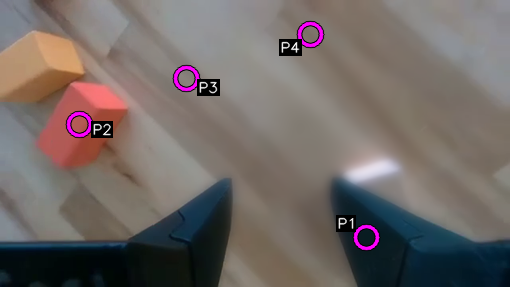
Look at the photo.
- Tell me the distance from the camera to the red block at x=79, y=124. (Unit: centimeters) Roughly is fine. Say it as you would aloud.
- eighteen centimetres
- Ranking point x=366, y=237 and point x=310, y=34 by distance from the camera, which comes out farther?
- point x=310, y=34
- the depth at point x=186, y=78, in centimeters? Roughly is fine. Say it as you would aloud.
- nineteen centimetres
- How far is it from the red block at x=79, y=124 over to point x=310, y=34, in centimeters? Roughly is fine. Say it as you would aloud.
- seventeen centimetres
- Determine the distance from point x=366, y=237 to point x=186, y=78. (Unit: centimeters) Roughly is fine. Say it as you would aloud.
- sixteen centimetres
